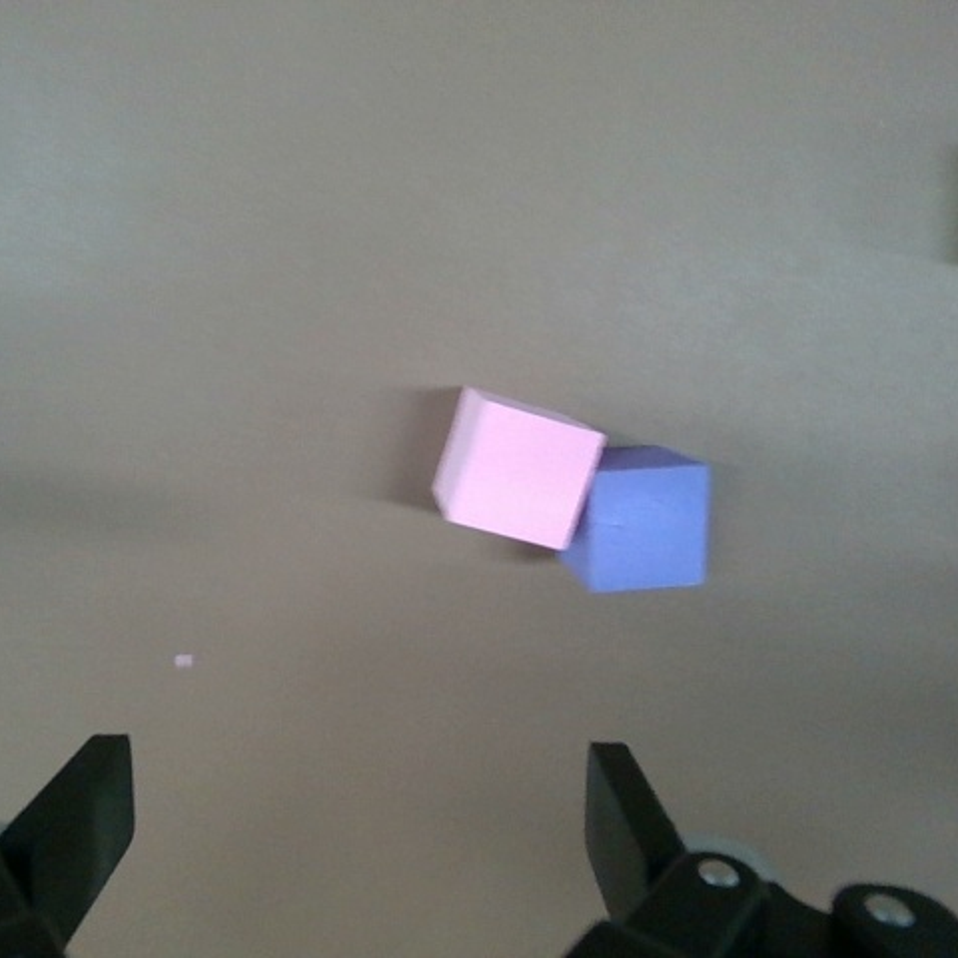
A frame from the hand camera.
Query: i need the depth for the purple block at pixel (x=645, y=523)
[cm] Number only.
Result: 37.2
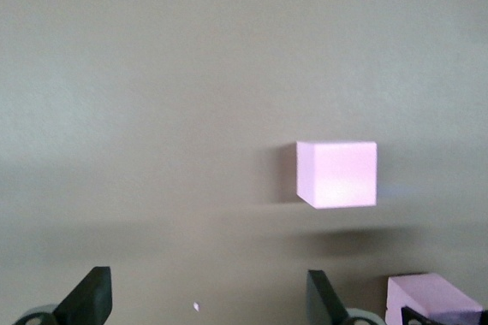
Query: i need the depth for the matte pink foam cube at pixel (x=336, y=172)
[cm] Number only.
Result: 31.1
